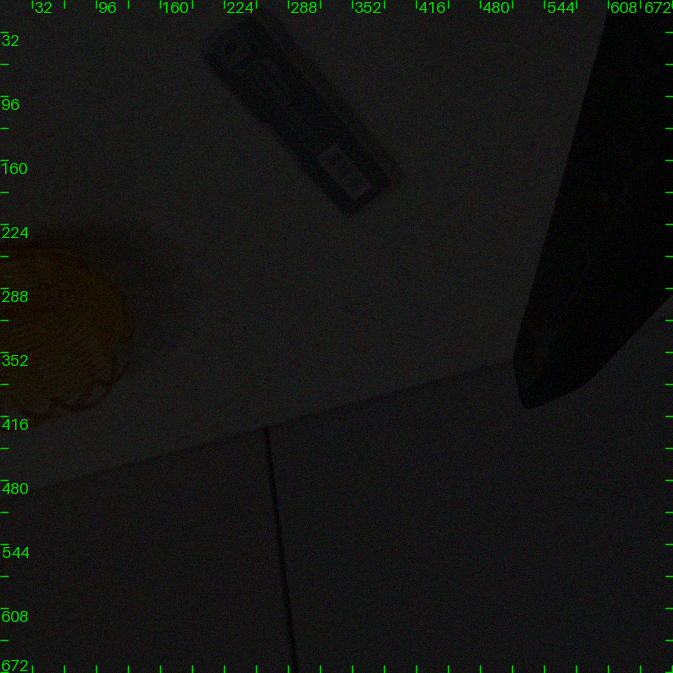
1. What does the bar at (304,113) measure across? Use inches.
about 1.4 inches
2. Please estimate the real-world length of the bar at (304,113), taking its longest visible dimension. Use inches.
about 5.0 inches
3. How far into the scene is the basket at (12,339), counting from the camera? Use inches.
about 18.7 inches
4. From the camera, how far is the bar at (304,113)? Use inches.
about 16.7 inches
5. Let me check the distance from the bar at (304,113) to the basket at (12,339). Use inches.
about 8.2 inches
